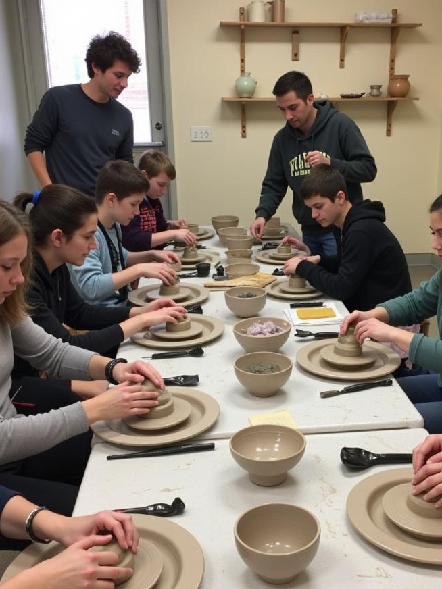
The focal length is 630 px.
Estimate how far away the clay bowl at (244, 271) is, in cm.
260.5
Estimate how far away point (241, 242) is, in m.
2.990
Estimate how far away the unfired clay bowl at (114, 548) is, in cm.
94.4
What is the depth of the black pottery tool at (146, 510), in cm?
110.3
